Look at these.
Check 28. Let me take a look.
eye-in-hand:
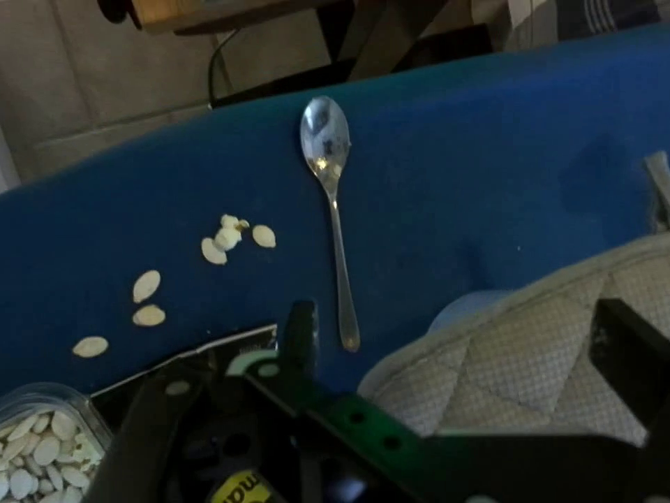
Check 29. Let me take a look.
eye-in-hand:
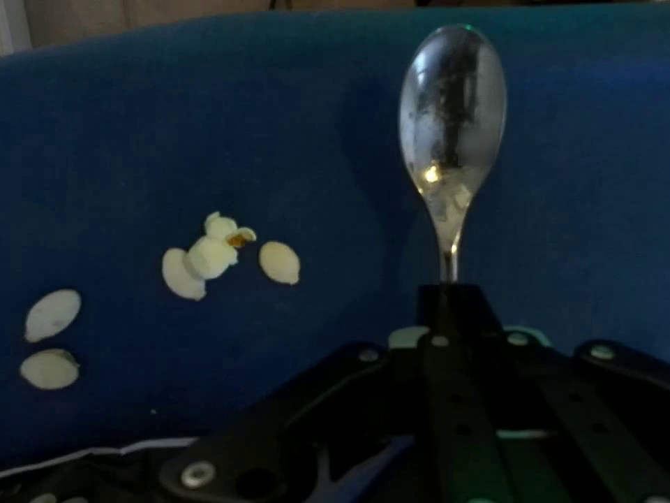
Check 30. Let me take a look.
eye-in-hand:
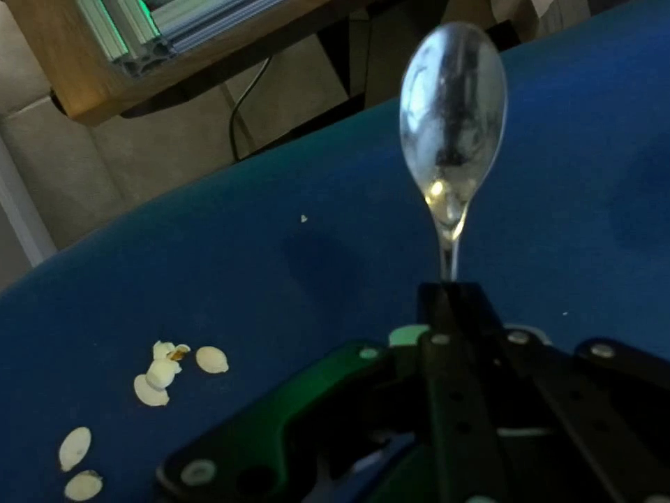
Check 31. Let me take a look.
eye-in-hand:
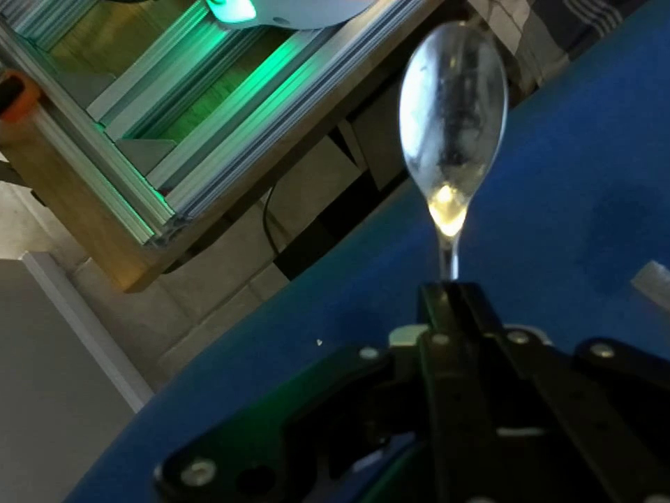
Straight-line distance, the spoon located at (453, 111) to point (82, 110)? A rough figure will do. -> 34 centimetres.
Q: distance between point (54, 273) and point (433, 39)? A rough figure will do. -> 126 centimetres.
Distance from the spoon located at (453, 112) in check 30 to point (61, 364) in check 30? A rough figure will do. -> 24 centimetres.
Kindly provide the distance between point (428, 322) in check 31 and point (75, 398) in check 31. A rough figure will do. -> 105 centimetres.
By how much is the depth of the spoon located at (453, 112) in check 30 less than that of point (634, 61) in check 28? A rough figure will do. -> 22 centimetres.
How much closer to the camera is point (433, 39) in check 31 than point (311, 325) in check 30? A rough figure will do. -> 11 centimetres.
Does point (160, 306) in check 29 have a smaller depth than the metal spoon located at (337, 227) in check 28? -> Yes.
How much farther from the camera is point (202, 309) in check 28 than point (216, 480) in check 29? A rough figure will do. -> 27 centimetres.
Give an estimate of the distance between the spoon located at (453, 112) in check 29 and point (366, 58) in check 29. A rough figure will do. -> 4 centimetres.
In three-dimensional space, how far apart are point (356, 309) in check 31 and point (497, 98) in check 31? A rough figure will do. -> 18 centimetres.
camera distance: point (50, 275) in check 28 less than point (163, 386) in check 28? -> No.
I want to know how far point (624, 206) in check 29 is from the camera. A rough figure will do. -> 19 centimetres.
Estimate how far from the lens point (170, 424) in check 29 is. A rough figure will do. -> 19 centimetres.
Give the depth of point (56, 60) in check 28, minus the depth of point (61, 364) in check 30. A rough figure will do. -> 84 centimetres.
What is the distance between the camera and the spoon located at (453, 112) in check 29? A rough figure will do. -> 16 centimetres.
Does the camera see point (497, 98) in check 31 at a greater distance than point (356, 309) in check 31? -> No.
